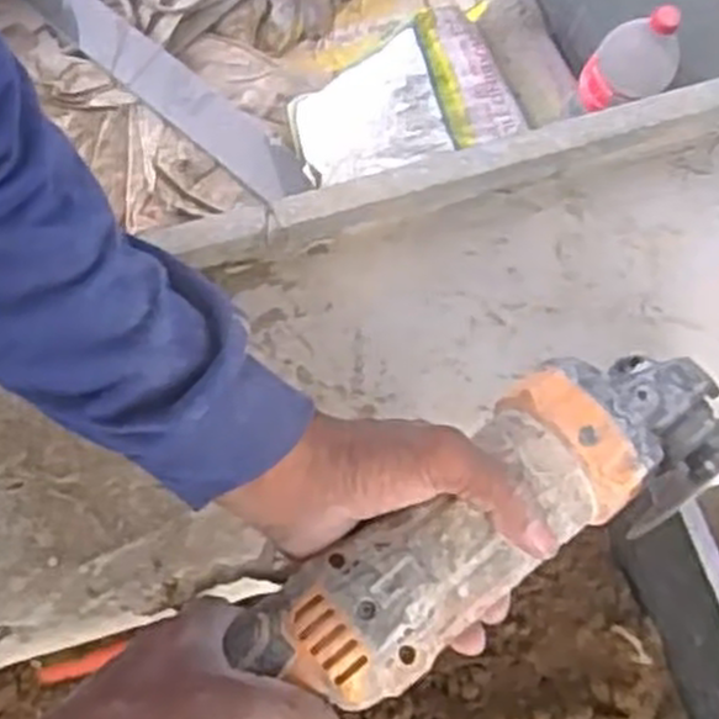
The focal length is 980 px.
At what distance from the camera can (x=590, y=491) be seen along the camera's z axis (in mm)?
476

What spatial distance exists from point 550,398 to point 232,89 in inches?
42.97

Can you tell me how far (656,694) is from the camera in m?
0.604

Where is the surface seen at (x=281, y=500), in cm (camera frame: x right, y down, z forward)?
(-3.6, 6.1, 44.8)

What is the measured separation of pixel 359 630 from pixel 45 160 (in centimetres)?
23.6

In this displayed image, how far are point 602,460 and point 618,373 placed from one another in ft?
0.167

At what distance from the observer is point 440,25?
50.20 inches

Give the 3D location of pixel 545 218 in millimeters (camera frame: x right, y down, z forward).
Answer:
(114, -89, 612)

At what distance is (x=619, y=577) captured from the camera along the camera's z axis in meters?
0.625

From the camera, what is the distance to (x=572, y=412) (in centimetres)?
47.5

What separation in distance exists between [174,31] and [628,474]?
1235 millimetres

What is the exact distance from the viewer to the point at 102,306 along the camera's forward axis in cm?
39.3

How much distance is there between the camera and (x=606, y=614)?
0.617 meters

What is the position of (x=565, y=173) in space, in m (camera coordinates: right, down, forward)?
(0.128, -0.118, 0.614)

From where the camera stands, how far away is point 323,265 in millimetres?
595

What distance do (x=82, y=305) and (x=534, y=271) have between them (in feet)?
1.014

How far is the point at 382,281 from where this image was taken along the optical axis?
59.5 centimetres
